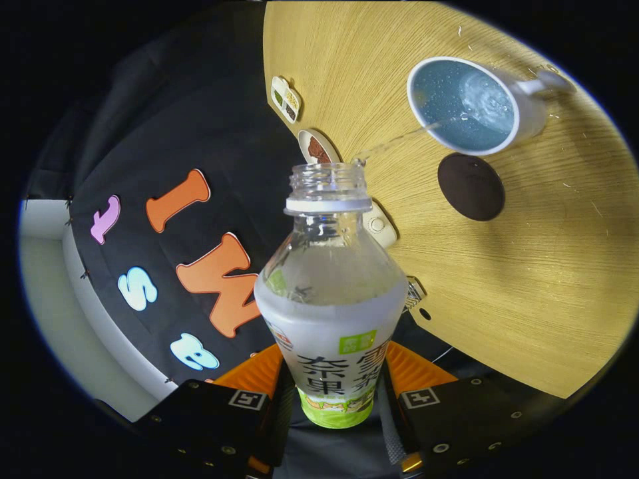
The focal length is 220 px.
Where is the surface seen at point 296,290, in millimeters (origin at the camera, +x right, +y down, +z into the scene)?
(-9, 21, 77)

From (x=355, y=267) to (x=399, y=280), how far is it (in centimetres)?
2.1

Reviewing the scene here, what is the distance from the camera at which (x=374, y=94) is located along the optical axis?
0.805 feet

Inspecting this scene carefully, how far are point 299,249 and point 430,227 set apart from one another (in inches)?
13.06

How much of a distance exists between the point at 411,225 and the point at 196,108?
3.390 ft

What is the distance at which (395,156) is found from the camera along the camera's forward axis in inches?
12.39

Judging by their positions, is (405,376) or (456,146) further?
(456,146)

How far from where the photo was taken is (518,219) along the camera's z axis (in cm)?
17.5

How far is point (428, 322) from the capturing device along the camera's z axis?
0.559 metres

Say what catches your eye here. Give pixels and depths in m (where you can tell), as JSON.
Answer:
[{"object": "thin stream", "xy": [400, 139], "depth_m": 0.280}, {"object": "cup", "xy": [464, 106], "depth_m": 0.121}, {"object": "table", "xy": [555, 286]}, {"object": "bottle", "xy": [332, 312], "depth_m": 0.070}, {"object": "dark round coaster", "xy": [470, 187], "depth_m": 0.222}]

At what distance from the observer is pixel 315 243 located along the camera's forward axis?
0.277ft

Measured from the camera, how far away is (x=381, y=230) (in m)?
0.428

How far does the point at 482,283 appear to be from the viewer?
293mm

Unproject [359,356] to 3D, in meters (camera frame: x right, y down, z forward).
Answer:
(0.016, 0.056, 0.078)

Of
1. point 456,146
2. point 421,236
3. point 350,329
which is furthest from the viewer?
point 421,236

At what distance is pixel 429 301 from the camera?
1.617 feet

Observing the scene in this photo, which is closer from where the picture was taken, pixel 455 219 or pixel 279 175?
pixel 455 219

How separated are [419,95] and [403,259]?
0.458m
